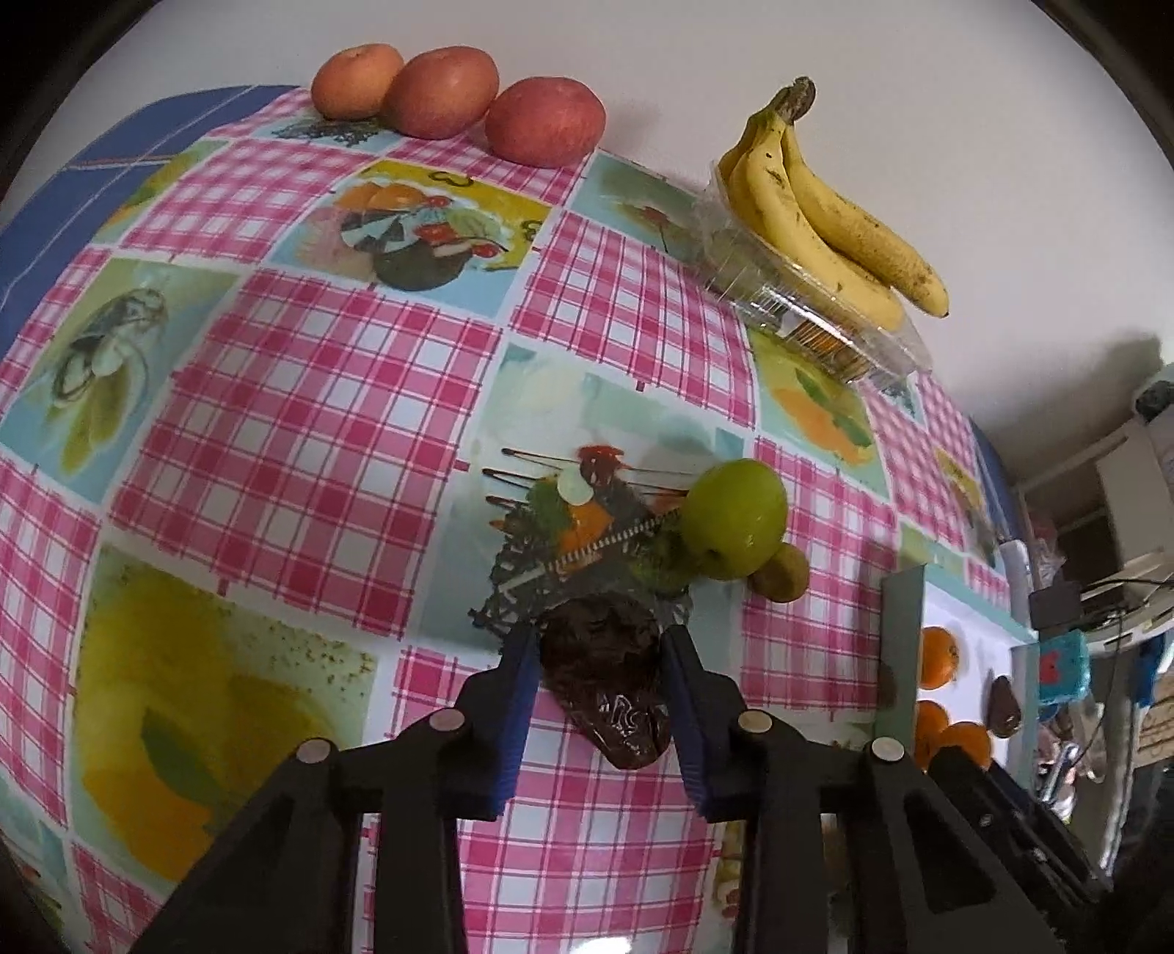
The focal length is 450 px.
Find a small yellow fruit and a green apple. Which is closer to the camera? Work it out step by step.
Small yellow fruit: pixel (784, 574), depth ≈ 16.4 cm
Green apple: pixel (736, 516), depth ≈ 14.2 cm
Comparison: 14.2 < 16.4
Closer to the camera: green apple
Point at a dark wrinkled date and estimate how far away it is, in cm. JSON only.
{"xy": [606, 679], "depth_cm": 11.4}
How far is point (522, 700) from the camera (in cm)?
9.1
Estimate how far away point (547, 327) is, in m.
0.174
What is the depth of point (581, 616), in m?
0.118
